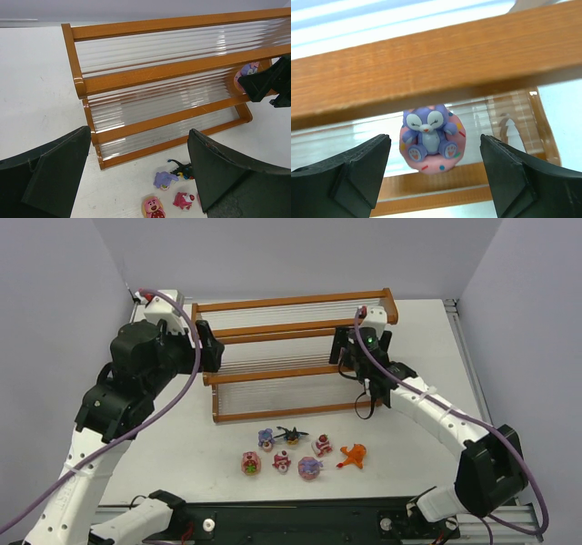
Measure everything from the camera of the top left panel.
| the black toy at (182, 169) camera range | 473 millimetres |
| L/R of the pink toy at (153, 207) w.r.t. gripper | right |
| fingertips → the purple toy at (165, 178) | 318 millimetres |
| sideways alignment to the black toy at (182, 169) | right 103 millimetres |
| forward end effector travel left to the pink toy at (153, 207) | 9 millimetres |
